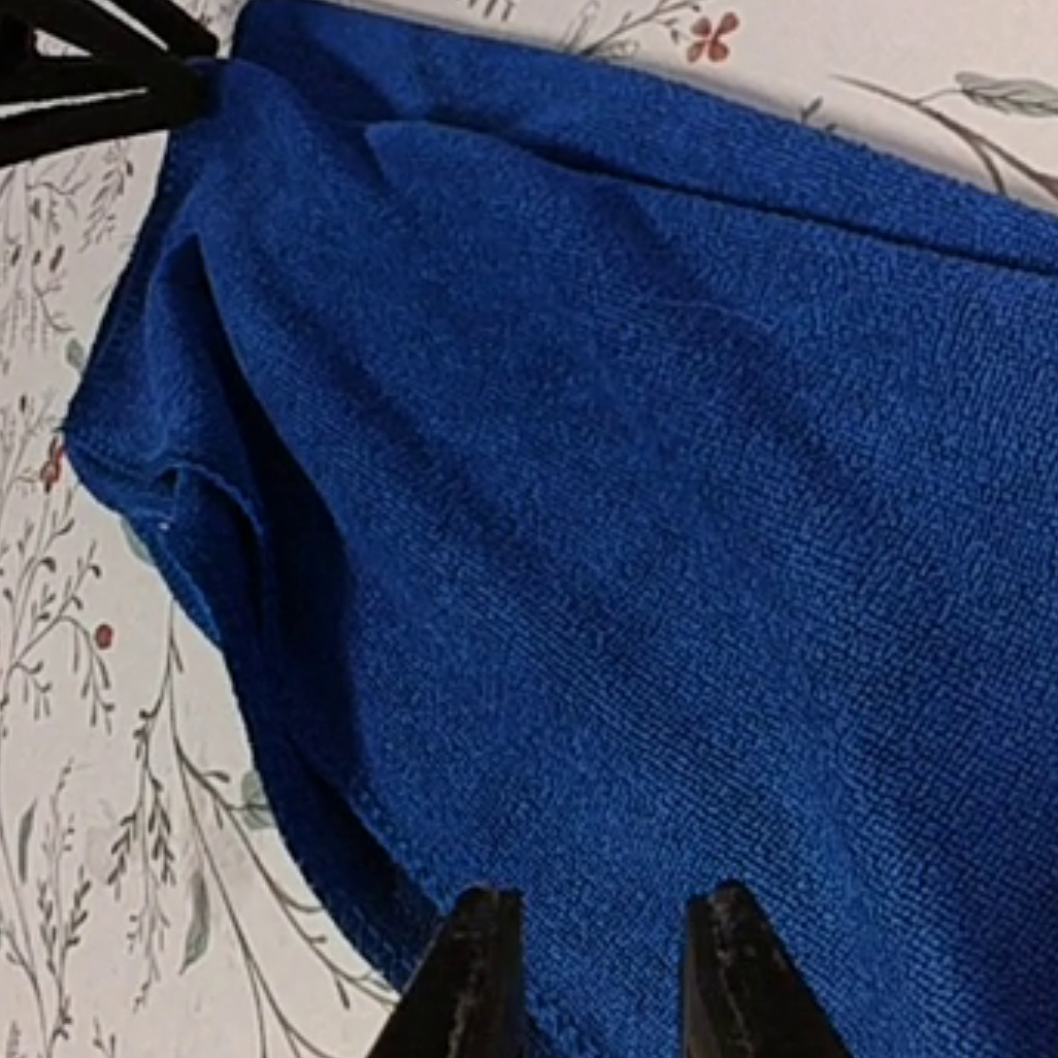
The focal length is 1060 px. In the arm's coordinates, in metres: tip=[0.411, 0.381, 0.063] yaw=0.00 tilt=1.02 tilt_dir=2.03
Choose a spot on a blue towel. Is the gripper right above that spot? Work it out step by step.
Blue towel: pixel (666, 493)
Spot straight below the gripper: (795, 892)
Error right in the picture ~ -0.017 m
Error up in the picture ~ 0.059 m
Picture right, in the arm's axes = (cos(yaw), sin(yaw)) = (cos(0.00), sin(0.00)) = (1.000, 0.000)
Picture up, in the arm's axes = (-sin(yaw), cos(yaw)) = (0.000, 1.000)
Move = error right * picture right + error up * picture up = -0.017 * (1.000, 0.000) + 0.059 * (0.000, 1.000) = (-0.017, 0.059) m
New position = tip + move = (0.411, 0.381) + (-0.017, 0.059) = (0.394, 0.440) m
Distance to move = sqrt((-0.017)**2 + 0.059**2) = 0.061 m
Lined up (within 0.02 m)? 0.061 >= 0.02, so no
